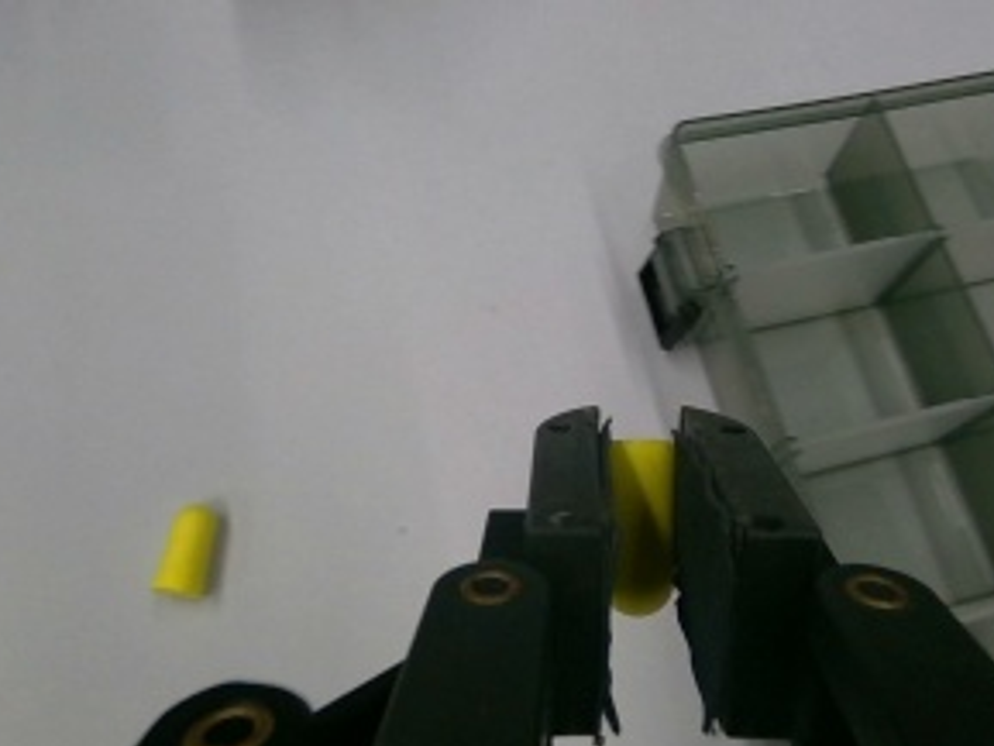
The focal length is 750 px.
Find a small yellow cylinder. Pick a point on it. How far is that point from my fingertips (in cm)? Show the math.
Where the fingertips would meet: pixel (621, 469), depth ≈ 11.2 cm
Small yellow cylinder: pixel (641, 544), depth ≈ 9.1 cm
Forward = object depth − fingertip depth = 9.1 − 11.2 = -2.1 cm
Right of the fingertips ≈ 0.1 cm
Down from the fingertips ≈ 0.8 cm
Total distance = √(forward² + right² + down²) = √((-2.1)² + 0.1² + 0.8²) = 2.2 cm
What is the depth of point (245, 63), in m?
0.262
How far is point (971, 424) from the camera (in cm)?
20.3
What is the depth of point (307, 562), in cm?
20.6
